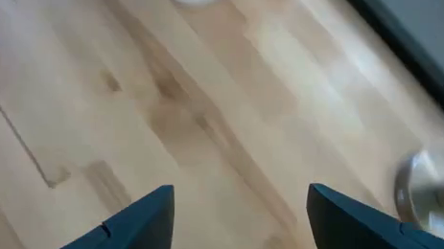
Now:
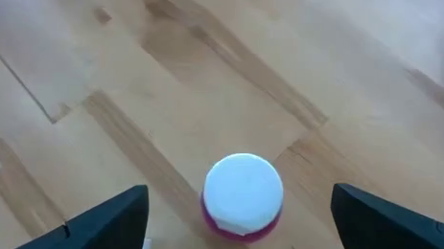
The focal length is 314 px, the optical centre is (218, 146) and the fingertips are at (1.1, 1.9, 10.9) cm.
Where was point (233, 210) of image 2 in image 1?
out of view
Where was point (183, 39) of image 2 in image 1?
[187, 125]
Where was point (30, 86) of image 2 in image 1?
[27, 140]
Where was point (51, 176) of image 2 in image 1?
[42, 244]
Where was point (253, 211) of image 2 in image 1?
out of view
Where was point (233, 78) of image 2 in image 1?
[227, 170]
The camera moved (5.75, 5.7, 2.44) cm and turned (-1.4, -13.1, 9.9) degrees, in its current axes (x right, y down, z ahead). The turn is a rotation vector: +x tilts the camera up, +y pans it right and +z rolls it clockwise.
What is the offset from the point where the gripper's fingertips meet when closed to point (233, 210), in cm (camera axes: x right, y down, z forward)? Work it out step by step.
In image 1: out of view, so can't triangulate
Depth ~ 12.2 cm
Right of the camera = (x - centre x) * depth / focal length = (233 - 218) * 12.2 / 314 = 0.6 cm
Down from the camera = (y - centre y) * depth / focal length = (210 - 146) * 12.2 / 314 = 2.5 cm
From the fingertips = (right, down, depth) - fingertips = (0.6, 2.5, 12.2) - (1.1, 1.9, 10.9) = (-0.5, 0.6, 1.3) cm
If I closed now, would that point be between the fingertips? maybe
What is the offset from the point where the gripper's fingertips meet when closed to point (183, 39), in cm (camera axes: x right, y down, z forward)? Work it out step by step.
In image 1: (187, 125)
Lens distortion: small
Corrected for the turn = (187, 125) rotated by (1.4, 13.1, -9.9) degrees = (255, 117)
Shift in y = 117 - 39 = 78 px
Pixels from centre = 117 - 146 = -29 px
Depth = (focal length * move down - pixels from centre * move ahead) / shift = (314 * 5.7 - (-29) * 2.44) / 78 = (1789.8 - (-70.76)) / 78 = 1860.56 / 78 = 23.9 cm
Right of the camera = (x - centre x) * depth / focal length = (183 - 218) * 23.9 / 314 = -2.7 cm
Down from the camera = (y - centre y) * depth / focal length = (39 - 146) * 23.9 / 314 = -8.1 cm
From the fingertips = (right, down, depth) - fingertips = (-2.7, -8.1, 23.9) - (1.1, 1.9, 10.9) = (-3.8, -10.0, 13.0) cm
If I closed now, would that point be between the fingertips? no
